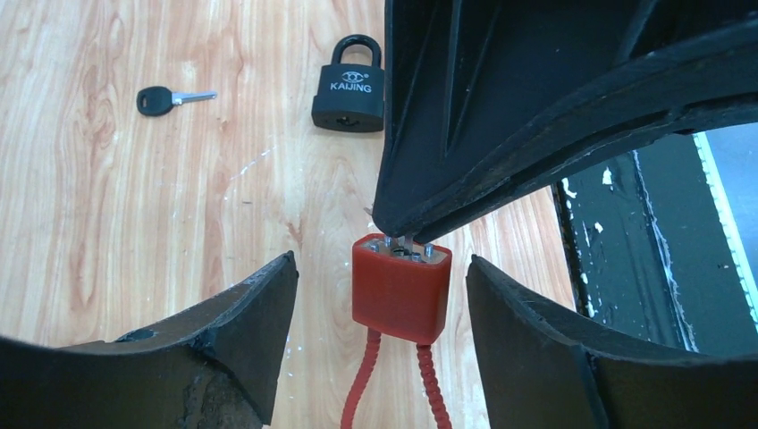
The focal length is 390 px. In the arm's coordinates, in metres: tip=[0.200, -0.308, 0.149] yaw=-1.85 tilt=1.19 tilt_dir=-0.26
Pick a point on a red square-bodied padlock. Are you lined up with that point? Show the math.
Red square-bodied padlock: pixel (401, 281)
Where the gripper would land if lowered vertically: (382, 263)
Offset right in the picture ≈ 0.008 m
Offset up in the picture ≈ -0.009 m
Picture right, in the arm's axes = (cos(yaw), sin(yaw)) = (cos(-1.85), sin(-1.85)) = (-0.276, -0.961)
Picture up, in the arm's axes = (-sin(yaw), cos(yaw)) = (0.961, -0.276)
Move = offset right × picture right + offset up × picture up = 0.008 × (-0.276, -0.961) + (-0.009) × (0.961, -0.276) = (-0.011, -0.005) m
Target = tip + move = (0.200, -0.308) + (-0.011, -0.005) = (0.189, -0.313) m
Length of the move = √((-0.011)² + (-0.005)²) = 0.012 m
Lined up (within 0.02 m)? 0.012 < 0.02, so yes
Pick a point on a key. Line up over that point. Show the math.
Key: pixel (156, 98)
Where the gripper would land if lowered vertically: (382, 263)
Offset right in the picture ≈ -0.196 m
Offset up in the picture ≈ 0.160 m
Picture right, in the arm's axes = (cos(yaw), sin(yaw)) = (cos(-1.85), sin(-1.85)) = (-0.276, -0.961)
Picture up, in the arm's axes = (-sin(yaw), cos(yaw)) = (0.961, -0.276)
Move = offset right × picture right + offset up × picture up = -0.196 × (-0.276, -0.961) + 0.160 × (0.961, -0.276) = (0.208, 0.144) m
Target = tip + move = (0.200, -0.308) + (0.208, 0.144) = (0.408, -0.164) m
Length of the move = √(0.208² + 0.144²) = 0.253 m
Already lined up (within 0.02 m)? 0.253 ≥ 0.02, so no
